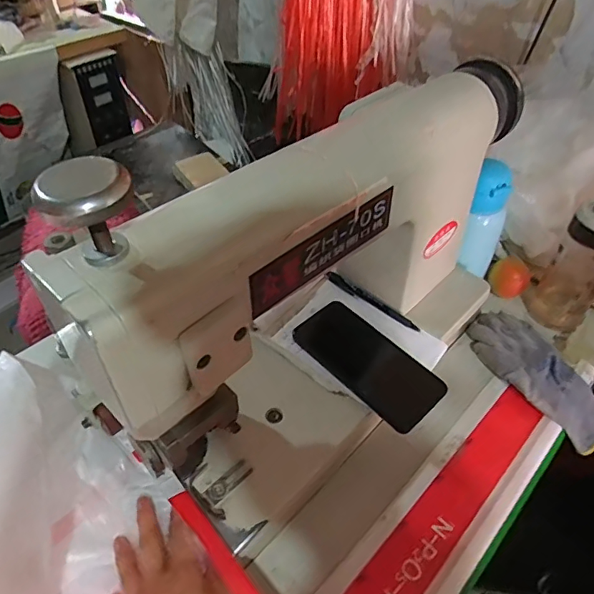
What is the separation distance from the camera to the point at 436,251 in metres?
0.56

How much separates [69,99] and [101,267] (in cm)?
143.0

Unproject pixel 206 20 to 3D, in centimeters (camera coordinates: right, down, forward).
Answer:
(-24.6, -75.0, 132.3)

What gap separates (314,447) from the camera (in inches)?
18.68

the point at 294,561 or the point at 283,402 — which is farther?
the point at 283,402

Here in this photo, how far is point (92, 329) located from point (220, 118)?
1382 mm

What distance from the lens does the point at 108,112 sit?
1532 mm

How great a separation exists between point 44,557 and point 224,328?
0.20 metres

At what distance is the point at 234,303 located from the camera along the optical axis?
334 millimetres

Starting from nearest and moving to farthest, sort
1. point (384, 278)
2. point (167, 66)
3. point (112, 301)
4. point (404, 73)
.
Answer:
point (112, 301) → point (384, 278) → point (404, 73) → point (167, 66)

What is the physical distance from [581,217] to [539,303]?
13.1 centimetres

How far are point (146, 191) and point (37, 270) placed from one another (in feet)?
3.65

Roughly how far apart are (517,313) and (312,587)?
43.4cm

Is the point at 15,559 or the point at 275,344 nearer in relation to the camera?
the point at 15,559

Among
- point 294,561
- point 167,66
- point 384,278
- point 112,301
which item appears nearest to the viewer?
point 112,301

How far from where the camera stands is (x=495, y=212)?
61.1 centimetres

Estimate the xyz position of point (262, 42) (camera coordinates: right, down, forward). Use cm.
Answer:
(-9.2, -67.7, 129.8)

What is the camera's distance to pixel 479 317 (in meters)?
0.64

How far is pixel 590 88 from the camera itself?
0.86 m

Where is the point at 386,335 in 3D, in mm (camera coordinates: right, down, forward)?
(103, 44, 557)

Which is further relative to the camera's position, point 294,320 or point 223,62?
point 223,62

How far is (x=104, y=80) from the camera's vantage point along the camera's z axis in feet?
4.84

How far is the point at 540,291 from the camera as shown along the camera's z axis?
64.6cm
